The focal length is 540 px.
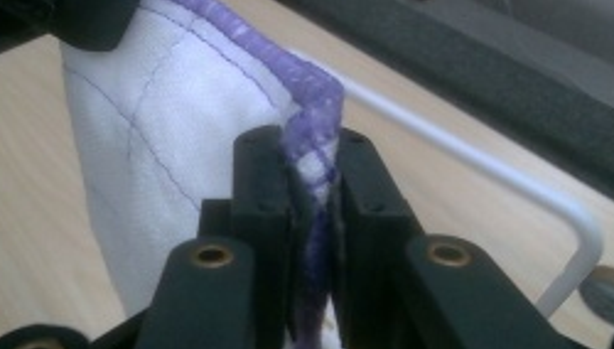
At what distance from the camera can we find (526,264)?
0.413m

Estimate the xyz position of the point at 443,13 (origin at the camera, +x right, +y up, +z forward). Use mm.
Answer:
(435, 521, 1743)

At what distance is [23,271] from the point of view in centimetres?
36.6

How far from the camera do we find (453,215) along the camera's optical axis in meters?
0.435

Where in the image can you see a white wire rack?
[516, 183]

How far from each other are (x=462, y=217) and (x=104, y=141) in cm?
34.7

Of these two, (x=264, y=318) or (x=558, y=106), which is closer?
(x=264, y=318)

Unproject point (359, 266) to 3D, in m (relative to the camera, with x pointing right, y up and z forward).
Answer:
(0.007, -0.013, 0.078)

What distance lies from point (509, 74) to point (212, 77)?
1574 millimetres

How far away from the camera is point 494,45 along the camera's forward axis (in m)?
1.649

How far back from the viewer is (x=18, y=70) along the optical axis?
19.67 inches

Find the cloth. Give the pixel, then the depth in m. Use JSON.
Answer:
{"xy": [151, 114], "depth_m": 0.129}

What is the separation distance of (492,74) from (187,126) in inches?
61.25

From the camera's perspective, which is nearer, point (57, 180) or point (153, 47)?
point (153, 47)

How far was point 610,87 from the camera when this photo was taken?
1564mm

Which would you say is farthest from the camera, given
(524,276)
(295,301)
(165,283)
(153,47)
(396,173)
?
(396,173)

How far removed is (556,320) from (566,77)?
1.366m

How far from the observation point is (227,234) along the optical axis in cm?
8.3

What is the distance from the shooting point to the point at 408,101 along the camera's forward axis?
1.705 ft
